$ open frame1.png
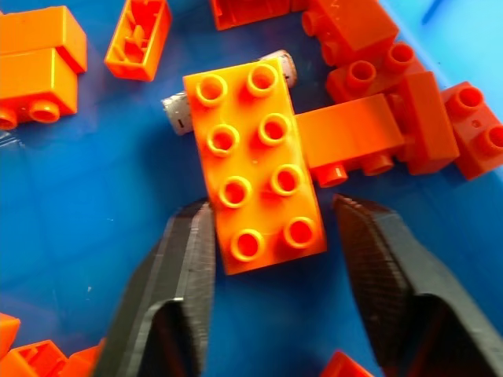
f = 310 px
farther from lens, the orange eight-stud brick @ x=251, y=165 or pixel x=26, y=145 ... pixel x=26, y=145
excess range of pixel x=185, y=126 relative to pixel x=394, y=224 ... 36 millimetres
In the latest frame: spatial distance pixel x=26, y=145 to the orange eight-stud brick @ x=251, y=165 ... 88 millimetres
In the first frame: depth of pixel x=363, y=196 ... 108 millimetres
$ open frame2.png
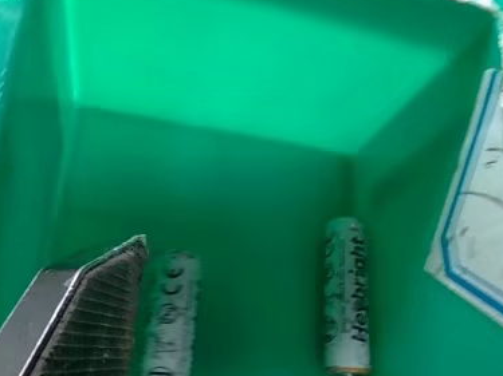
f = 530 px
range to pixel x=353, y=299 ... 171 millimetres
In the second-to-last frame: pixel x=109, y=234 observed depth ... 104 millimetres
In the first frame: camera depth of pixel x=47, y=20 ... 112 millimetres
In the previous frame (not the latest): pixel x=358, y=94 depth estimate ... 107 millimetres
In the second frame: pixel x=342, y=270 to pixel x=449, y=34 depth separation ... 32 millimetres
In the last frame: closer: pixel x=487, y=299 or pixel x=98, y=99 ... pixel x=487, y=299
